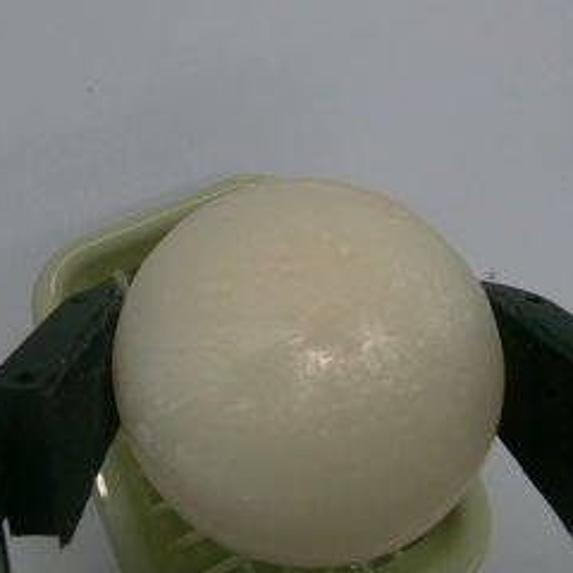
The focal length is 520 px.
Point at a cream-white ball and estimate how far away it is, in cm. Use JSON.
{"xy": [306, 366], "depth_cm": 7.1}
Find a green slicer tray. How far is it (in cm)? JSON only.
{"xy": [158, 545], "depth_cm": 12.2}
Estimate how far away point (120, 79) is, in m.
0.211
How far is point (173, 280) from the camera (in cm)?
8.1
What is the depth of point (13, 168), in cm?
19.3
